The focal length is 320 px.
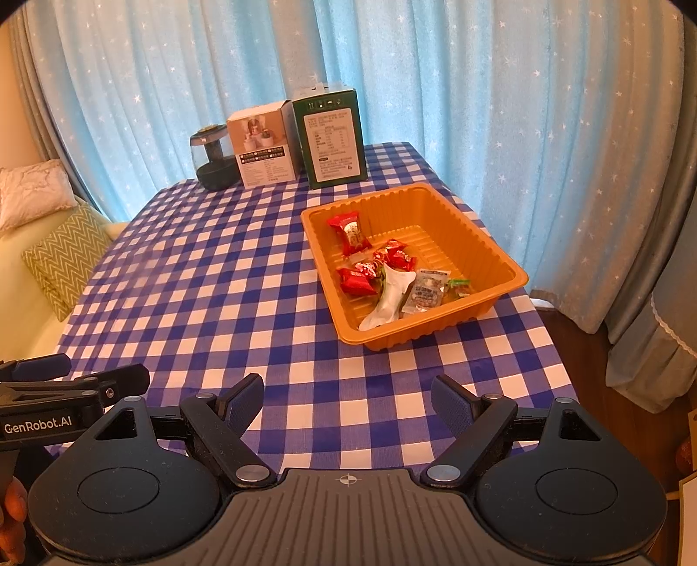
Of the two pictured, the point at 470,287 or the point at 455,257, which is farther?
the point at 455,257

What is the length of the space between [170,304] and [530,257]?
3.772 feet

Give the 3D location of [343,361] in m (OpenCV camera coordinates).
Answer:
(-0.004, 0.067, 0.361)

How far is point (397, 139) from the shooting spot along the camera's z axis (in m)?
0.864

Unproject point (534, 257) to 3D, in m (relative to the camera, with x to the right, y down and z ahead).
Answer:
(0.705, -0.167, 1.075)

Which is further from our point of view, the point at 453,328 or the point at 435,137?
the point at 435,137

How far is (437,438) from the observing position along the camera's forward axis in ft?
0.919

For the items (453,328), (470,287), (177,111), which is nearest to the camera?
(453,328)

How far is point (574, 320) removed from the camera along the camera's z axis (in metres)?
1.175

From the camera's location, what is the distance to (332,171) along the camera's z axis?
2.137ft

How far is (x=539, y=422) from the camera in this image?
78 mm

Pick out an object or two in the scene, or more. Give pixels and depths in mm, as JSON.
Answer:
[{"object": "ribbed orange plastic tray", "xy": [500, 257], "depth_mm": 351}]

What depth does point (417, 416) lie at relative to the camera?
0.301 m

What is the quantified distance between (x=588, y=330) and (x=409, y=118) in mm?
1125

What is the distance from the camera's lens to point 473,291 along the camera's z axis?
402mm

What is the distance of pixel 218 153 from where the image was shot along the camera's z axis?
743mm

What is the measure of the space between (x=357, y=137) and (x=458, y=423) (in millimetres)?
630

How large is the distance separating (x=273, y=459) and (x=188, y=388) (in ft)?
0.493
